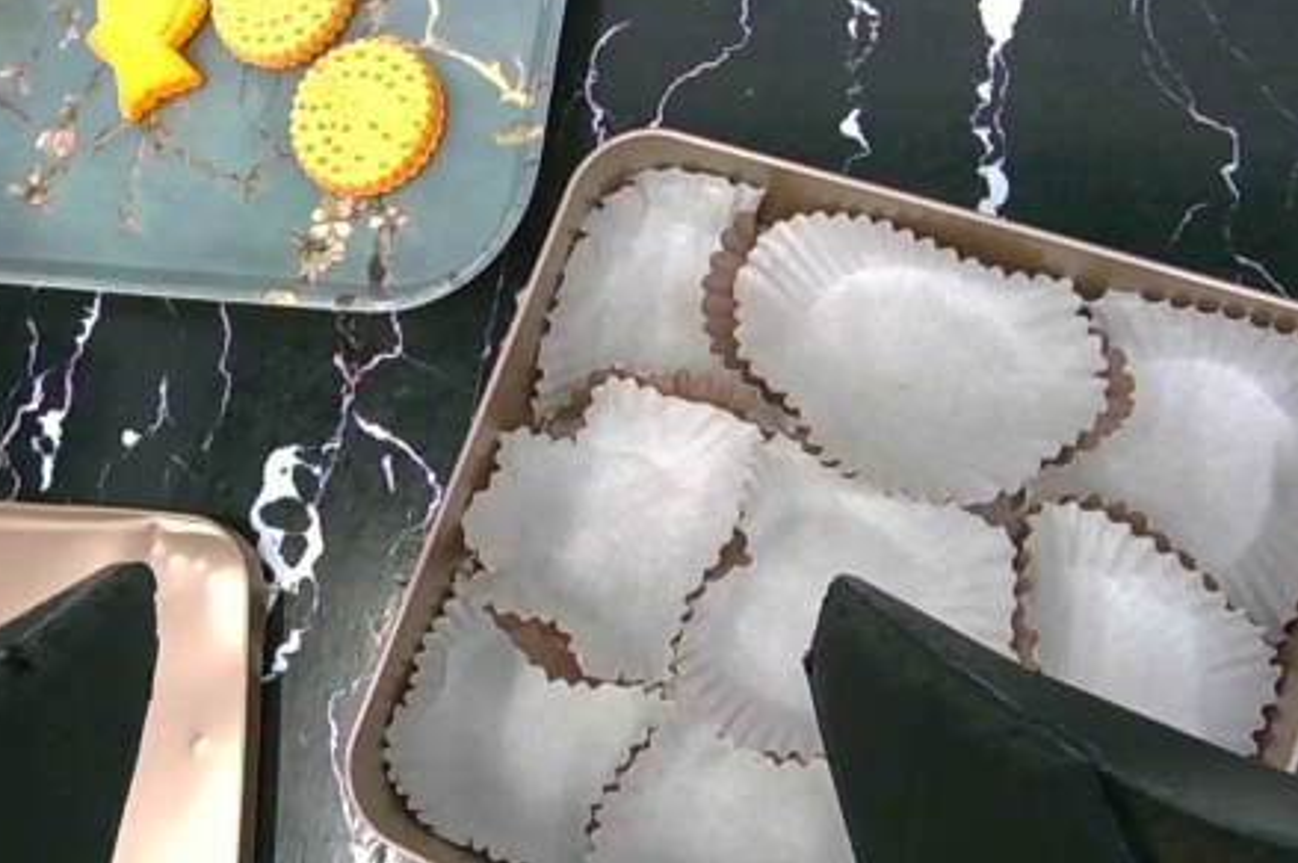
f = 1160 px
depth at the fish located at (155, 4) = 36.6 centimetres
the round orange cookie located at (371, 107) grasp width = 4.6 centimetres
